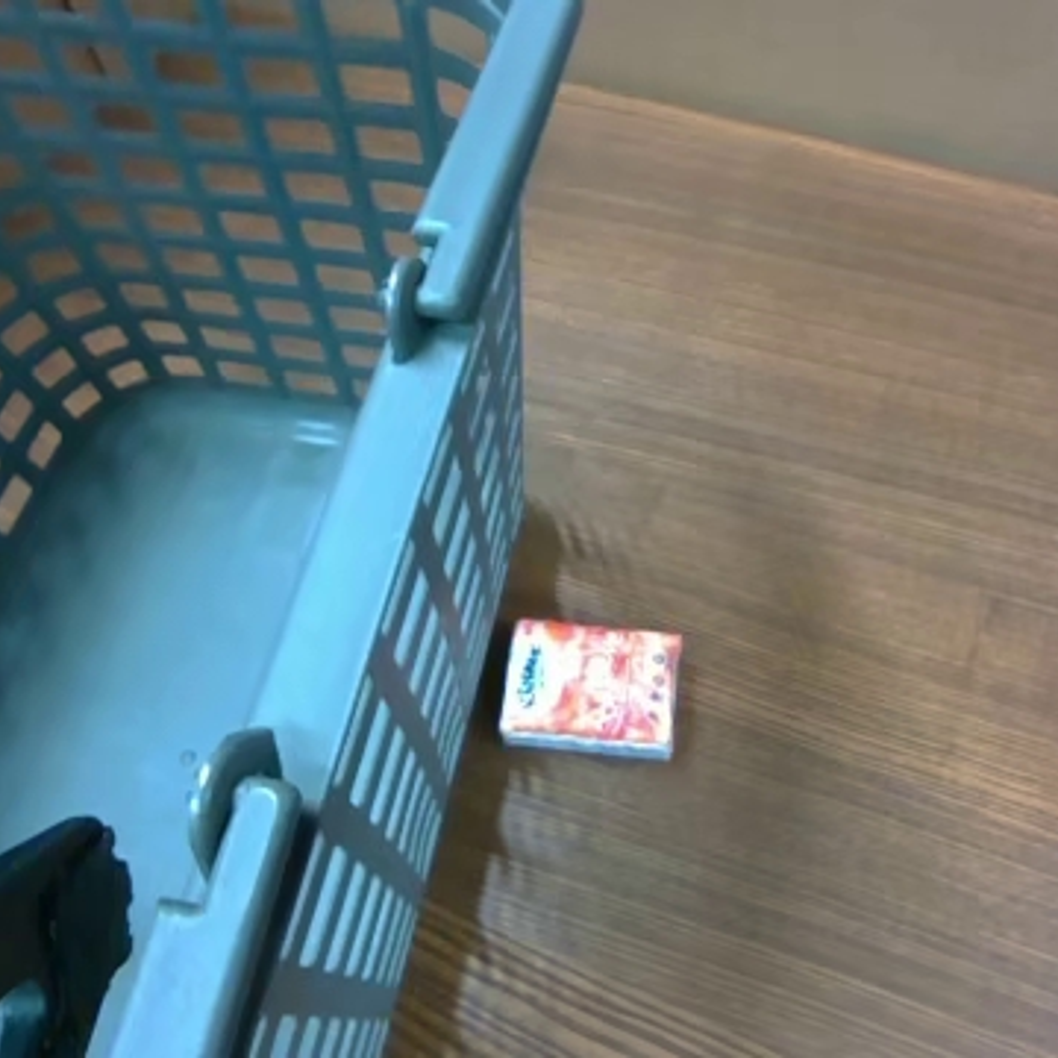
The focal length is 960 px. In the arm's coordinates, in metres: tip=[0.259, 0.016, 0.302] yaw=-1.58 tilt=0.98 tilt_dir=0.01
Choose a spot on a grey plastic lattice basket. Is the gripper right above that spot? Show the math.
Grey plastic lattice basket: pixel (89, 504)
Where the gripper would land: (627, 1025)
Gap right in the picture ≈ -0.256 m
Gap up in the picture ≈ 0.220 m
Picture right, in the arm's axes = (cos(yaw), sin(yaw)) = (cos(-1.58), sin(-1.58)) = (-0.009, -1.000)
Picture up, in the arm's axes = (-sin(yaw), cos(yaw)) = (1.000, -0.009)
Move = gap right × picture right + gap up × picture up = -0.256 × (-0.009, -1.000) + 0.220 × (1.000, -0.009) = (0.222, 0.254) m
New position = tip + move = (0.259, 0.016) + (0.222, 0.254) = (0.481, 0.270) m
Distance to move = √(0.222² + 0.254²) = 0.337 m
Lined up (within 0.02 m)? 0.337 ≥ 0.02, so no
